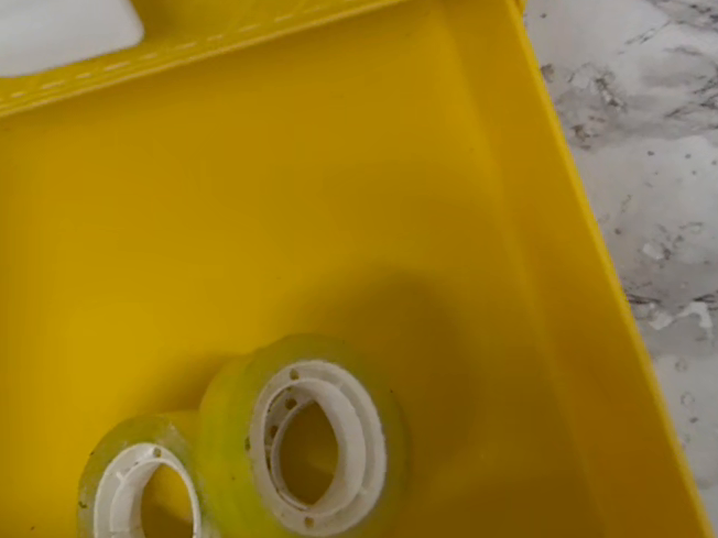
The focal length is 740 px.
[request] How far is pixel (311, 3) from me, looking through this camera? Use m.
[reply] 0.147
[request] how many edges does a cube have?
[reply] 12 edges
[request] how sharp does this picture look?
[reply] a bit soft and blurry
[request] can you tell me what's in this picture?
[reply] two rolls of clear tape with white cores sit in a yellow tray on a grey and white marbled surface, with part of a white object at the top left.
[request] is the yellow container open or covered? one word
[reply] open
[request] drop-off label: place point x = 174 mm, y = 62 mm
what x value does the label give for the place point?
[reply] 174 mm
